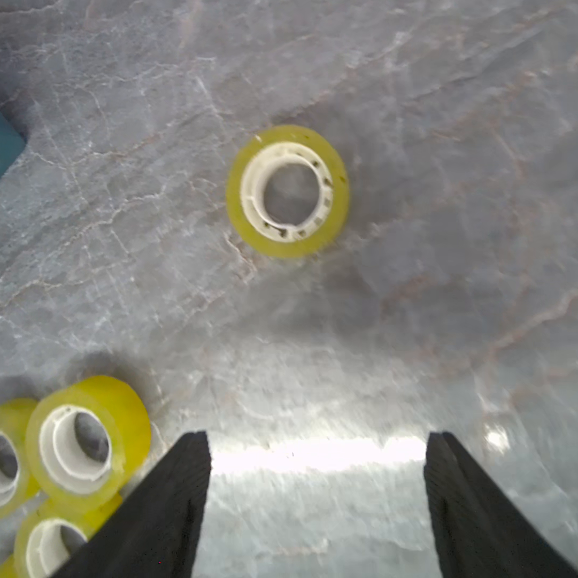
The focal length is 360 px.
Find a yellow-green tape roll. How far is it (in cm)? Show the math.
Position in the image: (284, 145)
Edge pixels: (226, 191), (349, 191)
Size in pixels = 349 − 226 = 123 px
True size ≈ 4.8 cm
Distance = focal length × true size / size in pixels = 360 × 4.8 / 123 = 14.0 cm
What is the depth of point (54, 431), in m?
0.159
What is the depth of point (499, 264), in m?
0.144
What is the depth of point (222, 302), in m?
0.161
